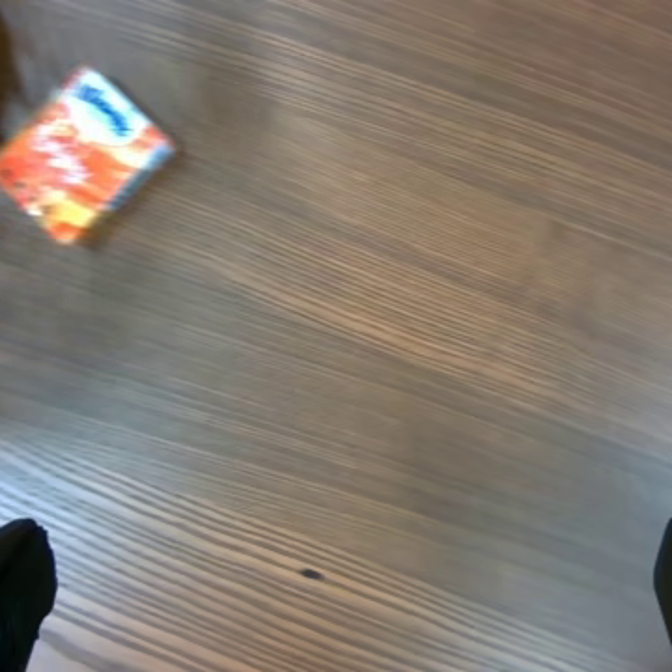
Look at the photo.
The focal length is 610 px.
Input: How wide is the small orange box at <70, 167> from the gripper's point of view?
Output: 2.9 in
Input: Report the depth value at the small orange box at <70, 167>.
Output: 11.4 in
